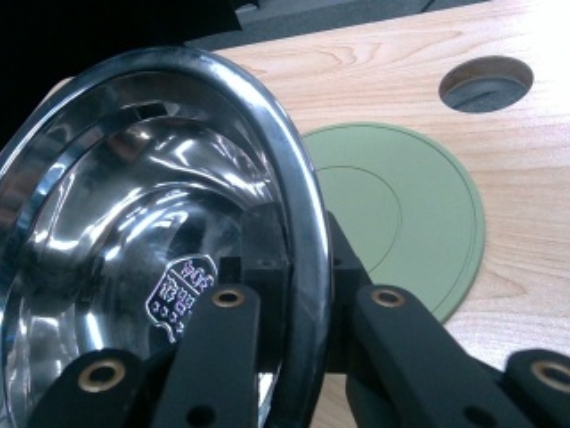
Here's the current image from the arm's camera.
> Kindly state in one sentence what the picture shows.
The picture shows a black gripper grasping a shiny metal bowl by its rim above a light wooden table with a round green mat on it.
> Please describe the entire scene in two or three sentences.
A black gripper holds the rim of a shiny metal bowl, which is tilted so that its interior faces the camera. A round green mat lies on a light wooden tabletop behind it, and a round opening is visible in the table near the upper right. The area at the upper left is very dark.
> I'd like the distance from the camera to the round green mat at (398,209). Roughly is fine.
Looking through the camera, the round green mat at (398,209) is about 218 millimetres away.
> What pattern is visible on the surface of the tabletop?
A light wood grain
